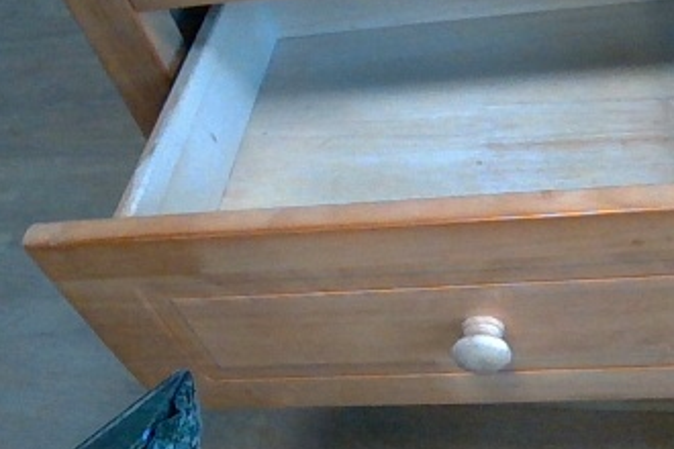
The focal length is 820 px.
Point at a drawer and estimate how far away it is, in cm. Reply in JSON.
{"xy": [511, 262], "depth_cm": 31.8}
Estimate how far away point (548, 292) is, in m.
0.332
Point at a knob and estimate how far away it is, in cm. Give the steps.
Location: (483, 352)
Edges: (482, 317), (482, 372)
Size in pixels = 372 - 317 = 55 px
Physical size ≈ 2.3 cm
Distance = focal length · physical size / size in pixels = 820 · 2.3 / 55 = 34.3 cm
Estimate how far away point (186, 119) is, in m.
0.443
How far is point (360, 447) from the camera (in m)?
0.686
